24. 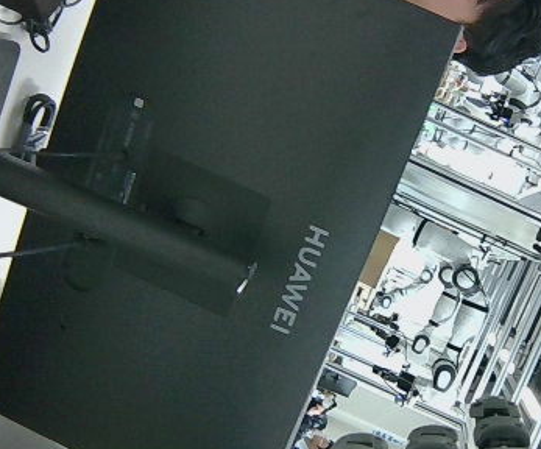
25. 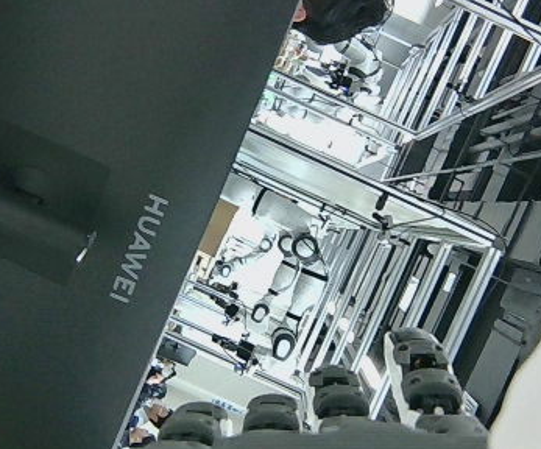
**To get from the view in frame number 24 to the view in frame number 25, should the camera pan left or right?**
right

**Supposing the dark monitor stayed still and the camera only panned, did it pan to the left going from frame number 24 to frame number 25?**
no

